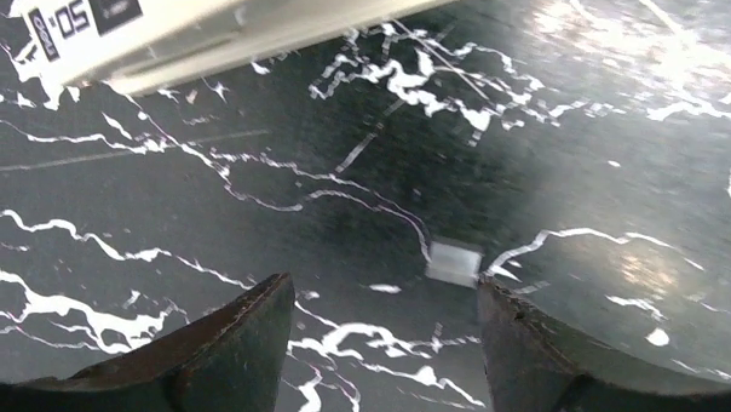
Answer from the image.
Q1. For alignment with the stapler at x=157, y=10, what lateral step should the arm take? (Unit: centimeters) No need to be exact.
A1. left: 5

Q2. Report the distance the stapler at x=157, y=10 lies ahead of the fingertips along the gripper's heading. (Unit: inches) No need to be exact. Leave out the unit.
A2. 1

